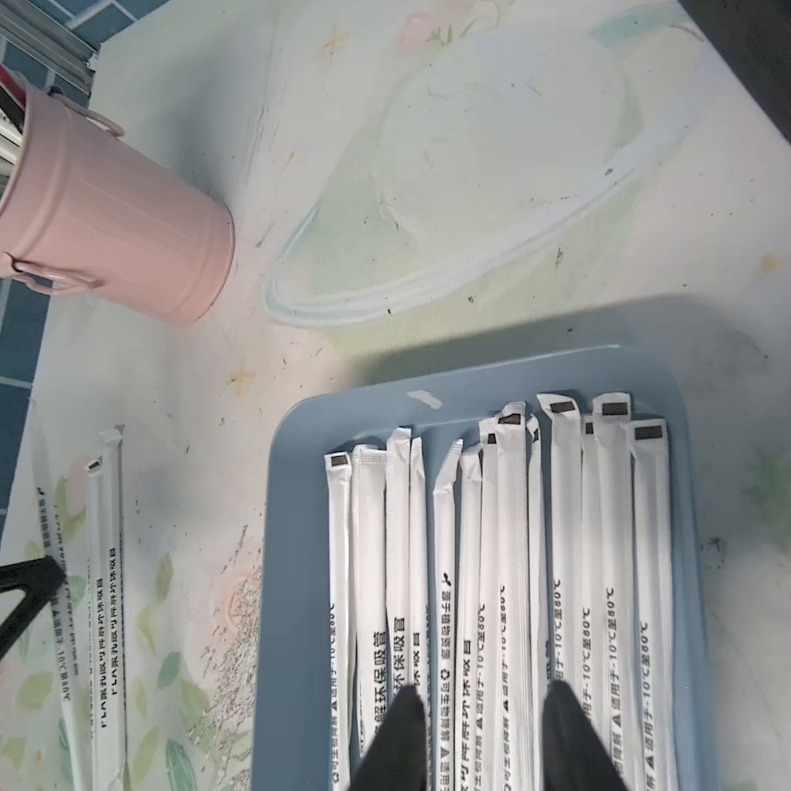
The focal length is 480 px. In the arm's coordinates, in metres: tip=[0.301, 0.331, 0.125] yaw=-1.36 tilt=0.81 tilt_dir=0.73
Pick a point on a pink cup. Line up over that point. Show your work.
Pink cup: pixel (99, 224)
Going straight down, the gripper lands at: (597, 621)
Error right in the picture ≈ -0.251 m
Error up in the picture ≈ 0.190 m
Picture right, in the arm's axes = (cos(yaw), sin(yaw)) = (cos(-1.36), sin(-1.36)) = (0.209, -0.978)
Picture up, in the arm's axes = (-sin(yaw), cos(yaw)) = (0.978, 0.209)
Move = error right × picture right + error up × picture up = -0.251 × (0.209, -0.978) + 0.190 × (0.978, 0.209) = (0.133, 0.285) m
New position = tip + move = (0.301, 0.331) + (0.133, 0.285) = (0.434, 0.616) m
Distance to move = √(0.133² + 0.285²) = 0.315 m
Lined up already (within 0.02 m)? 0.315 ≥ 0.02, so no
